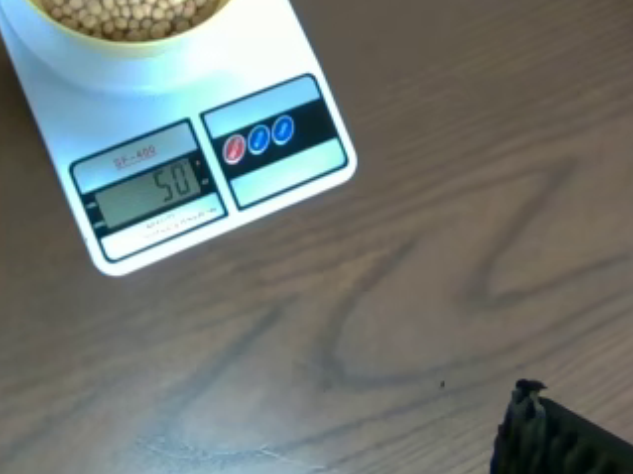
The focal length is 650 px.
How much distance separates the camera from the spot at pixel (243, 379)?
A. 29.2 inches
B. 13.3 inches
B

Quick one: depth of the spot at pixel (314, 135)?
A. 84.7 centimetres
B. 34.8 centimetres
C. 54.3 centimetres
B

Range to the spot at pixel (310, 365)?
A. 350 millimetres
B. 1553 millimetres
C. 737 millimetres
A

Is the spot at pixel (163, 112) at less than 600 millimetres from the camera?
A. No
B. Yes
B

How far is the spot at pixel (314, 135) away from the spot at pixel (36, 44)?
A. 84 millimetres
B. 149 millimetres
B

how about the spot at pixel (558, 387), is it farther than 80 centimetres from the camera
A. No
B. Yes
A

